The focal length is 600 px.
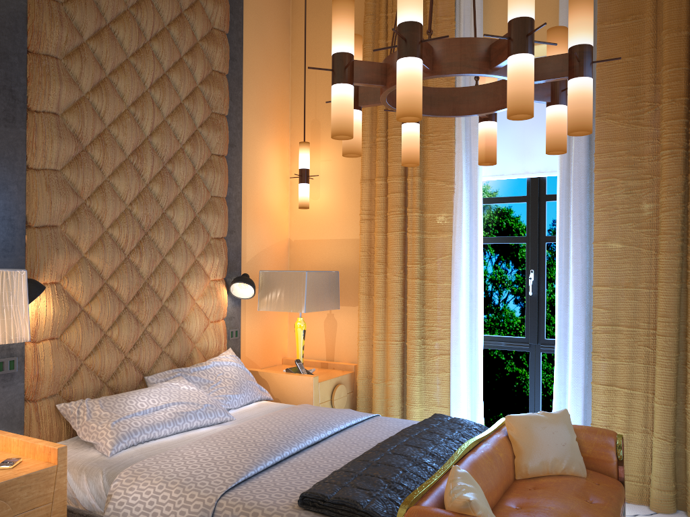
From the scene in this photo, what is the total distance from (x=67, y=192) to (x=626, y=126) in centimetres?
330

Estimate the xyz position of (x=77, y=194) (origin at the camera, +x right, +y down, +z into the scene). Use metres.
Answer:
(-1.45, -0.41, 3.23)

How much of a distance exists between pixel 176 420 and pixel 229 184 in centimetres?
184

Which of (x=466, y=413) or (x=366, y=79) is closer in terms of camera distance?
(x=366, y=79)

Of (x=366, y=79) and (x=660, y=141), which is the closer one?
(x=366, y=79)

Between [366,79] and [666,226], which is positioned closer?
[366,79]

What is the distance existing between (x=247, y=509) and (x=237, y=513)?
0.15 feet

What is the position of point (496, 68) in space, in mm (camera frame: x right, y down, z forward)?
(541, -723, 2127)

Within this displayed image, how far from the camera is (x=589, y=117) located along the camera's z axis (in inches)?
85.5

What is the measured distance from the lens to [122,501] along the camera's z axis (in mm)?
2487

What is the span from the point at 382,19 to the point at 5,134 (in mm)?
2770

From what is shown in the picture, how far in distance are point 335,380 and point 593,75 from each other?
274 centimetres

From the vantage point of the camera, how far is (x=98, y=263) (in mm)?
3331

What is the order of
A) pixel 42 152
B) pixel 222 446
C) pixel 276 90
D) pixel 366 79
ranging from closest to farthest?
pixel 366 79
pixel 222 446
pixel 42 152
pixel 276 90

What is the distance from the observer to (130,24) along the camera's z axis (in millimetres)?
3495

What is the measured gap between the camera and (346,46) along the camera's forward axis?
7.44ft

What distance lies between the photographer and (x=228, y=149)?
4335 mm

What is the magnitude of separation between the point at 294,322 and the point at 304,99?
1.84 meters

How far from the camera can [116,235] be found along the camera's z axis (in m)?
3.44

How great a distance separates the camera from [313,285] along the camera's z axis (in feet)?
14.1

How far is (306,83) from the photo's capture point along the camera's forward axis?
16.5ft

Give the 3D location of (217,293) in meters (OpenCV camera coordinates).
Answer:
(-0.89, 0.16, 4.18)

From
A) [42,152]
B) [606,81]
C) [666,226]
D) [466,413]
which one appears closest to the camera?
[42,152]
